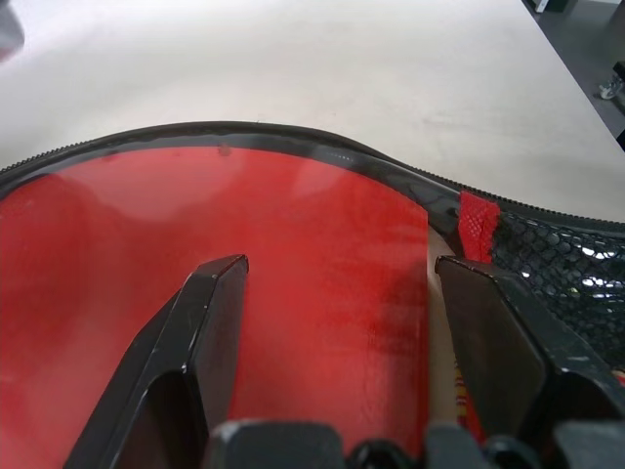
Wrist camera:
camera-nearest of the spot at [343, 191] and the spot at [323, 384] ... the spot at [323, 384]
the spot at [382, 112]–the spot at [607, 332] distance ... 0.145 m
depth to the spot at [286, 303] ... 0.105 m
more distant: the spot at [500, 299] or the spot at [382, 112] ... the spot at [382, 112]
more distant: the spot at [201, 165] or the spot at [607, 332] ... the spot at [201, 165]
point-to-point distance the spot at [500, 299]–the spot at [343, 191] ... 0.070 m
